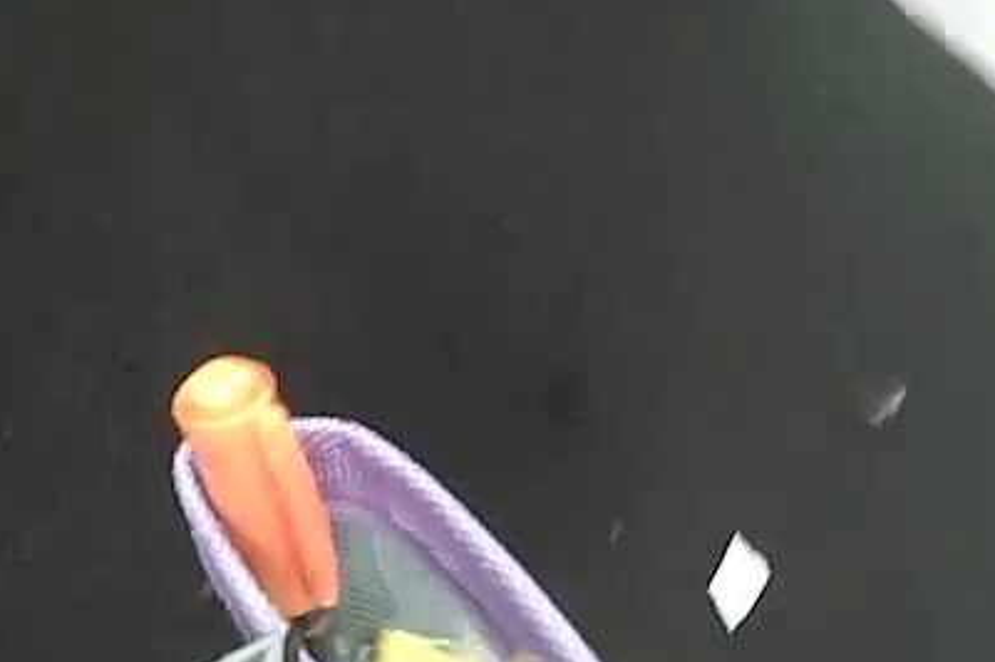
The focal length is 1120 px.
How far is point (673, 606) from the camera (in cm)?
38.3
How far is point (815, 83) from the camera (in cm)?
43.5
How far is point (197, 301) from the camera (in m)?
0.309
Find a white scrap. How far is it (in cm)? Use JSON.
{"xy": [740, 581], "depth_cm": 39.9}
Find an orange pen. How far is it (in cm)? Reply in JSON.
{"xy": [271, 507], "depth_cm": 15.9}
